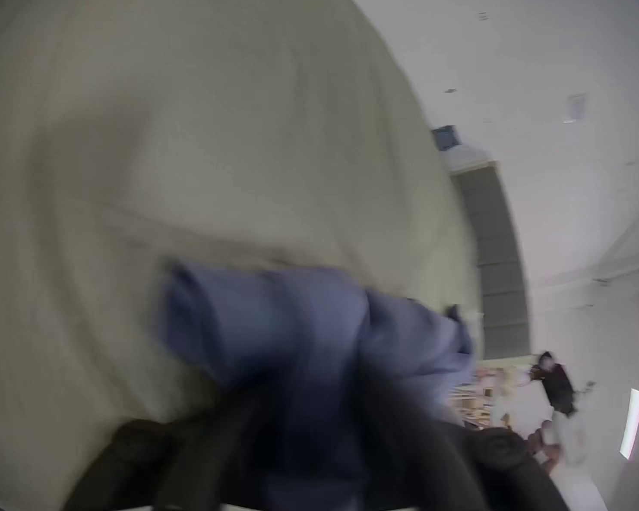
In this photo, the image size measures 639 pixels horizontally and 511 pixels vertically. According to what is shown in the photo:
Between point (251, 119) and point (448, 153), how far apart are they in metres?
1.554

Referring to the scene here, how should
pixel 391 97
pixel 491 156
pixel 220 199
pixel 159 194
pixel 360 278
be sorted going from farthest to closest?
pixel 491 156 → pixel 391 97 → pixel 360 278 → pixel 220 199 → pixel 159 194

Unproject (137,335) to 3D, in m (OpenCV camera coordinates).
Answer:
(-0.063, 0.028, 0.067)

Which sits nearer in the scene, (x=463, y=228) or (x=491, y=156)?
(x=463, y=228)

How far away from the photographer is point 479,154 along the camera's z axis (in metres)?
1.254

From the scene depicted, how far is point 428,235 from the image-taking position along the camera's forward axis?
1.336ft

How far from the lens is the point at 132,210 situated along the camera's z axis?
72mm

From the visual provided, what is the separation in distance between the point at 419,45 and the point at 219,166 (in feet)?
3.744

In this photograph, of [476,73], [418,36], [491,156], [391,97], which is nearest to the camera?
[391,97]

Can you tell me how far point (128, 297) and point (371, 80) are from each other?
43.0cm

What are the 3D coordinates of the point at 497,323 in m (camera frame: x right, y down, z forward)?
(0.861, 0.342, 0.959)

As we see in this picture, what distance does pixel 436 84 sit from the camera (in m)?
0.888

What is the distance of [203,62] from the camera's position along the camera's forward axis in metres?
0.097

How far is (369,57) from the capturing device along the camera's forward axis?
376 mm

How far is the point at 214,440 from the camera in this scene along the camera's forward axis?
5.0cm

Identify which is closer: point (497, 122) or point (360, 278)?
point (360, 278)

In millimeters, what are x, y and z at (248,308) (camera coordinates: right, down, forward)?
(-24, 18, 81)

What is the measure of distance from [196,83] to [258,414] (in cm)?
14.7

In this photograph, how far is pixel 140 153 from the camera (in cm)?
7.4

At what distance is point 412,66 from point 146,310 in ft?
4.060

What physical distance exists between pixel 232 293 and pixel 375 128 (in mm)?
290

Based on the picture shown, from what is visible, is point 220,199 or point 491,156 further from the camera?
point 491,156

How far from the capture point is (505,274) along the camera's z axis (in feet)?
3.301
